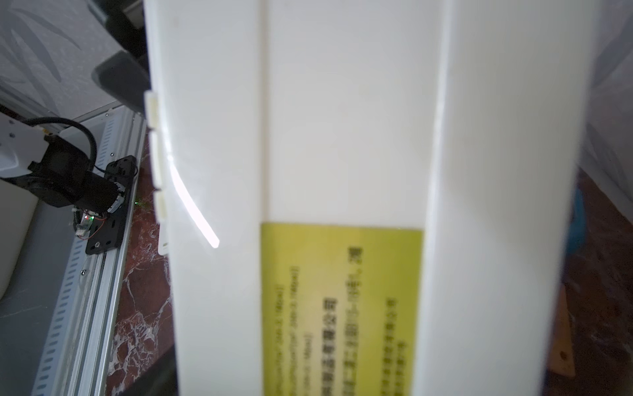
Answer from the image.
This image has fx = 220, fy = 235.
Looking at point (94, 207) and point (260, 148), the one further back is point (94, 207).
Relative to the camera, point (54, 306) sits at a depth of 39.7 centimeters.
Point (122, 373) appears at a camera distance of 32.5 centimeters.
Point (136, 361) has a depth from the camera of 32.7 centimeters.
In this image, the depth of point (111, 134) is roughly 56.2 centimeters.
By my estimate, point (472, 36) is 4.4 centimeters from the camera.
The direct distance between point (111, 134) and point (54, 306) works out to 37.2 centimeters.
